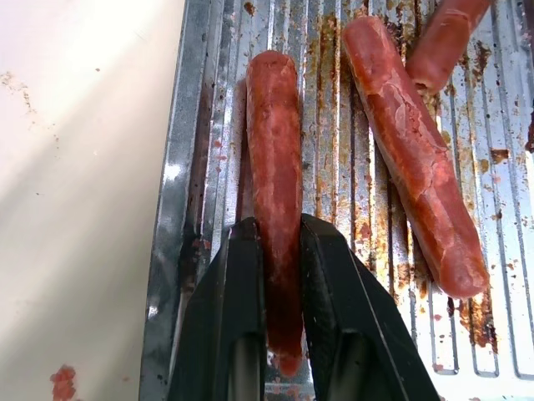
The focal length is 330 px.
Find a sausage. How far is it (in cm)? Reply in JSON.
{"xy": [412, 146], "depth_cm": 9.8}
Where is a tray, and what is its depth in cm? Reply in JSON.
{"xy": [476, 342], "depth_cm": 10.2}
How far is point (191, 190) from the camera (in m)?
0.097
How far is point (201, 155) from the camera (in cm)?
10.2
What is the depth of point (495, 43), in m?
0.125
